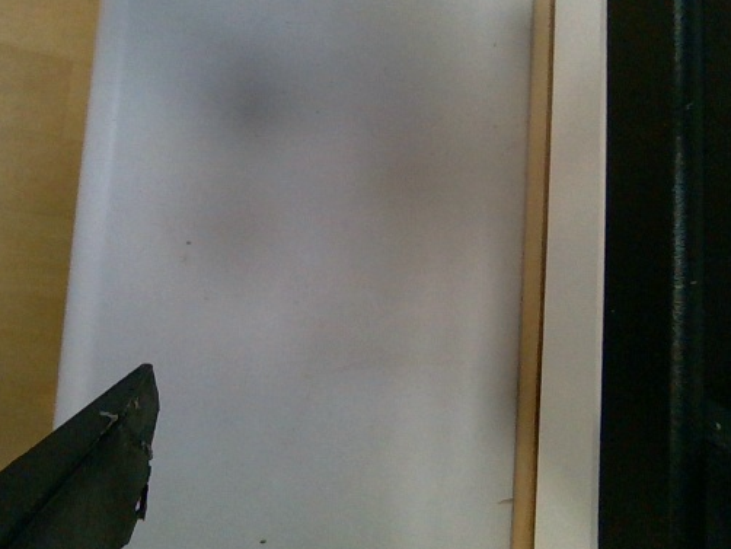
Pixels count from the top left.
### Find the depth of point column 255, row 313. In cm, please. Leave out the unit.
22.0

### Can you estimate how far point column 348, row 217 is from point column 425, row 159? In cm, please. Leave out the unit.
4.6

### How far away from the viewer does point column 162, row 522 sit? In cm, please. Leave out the unit.
20.3

### Depth reading at point column 348, row 217? In cm, please. Leave out the unit.
23.8

### Compare the depth of point column 175, row 421 and point column 425, row 159; which is closer to the camera?
point column 175, row 421

### Which one is closer up, point column 603, row 389 or point column 373, row 16?
point column 603, row 389

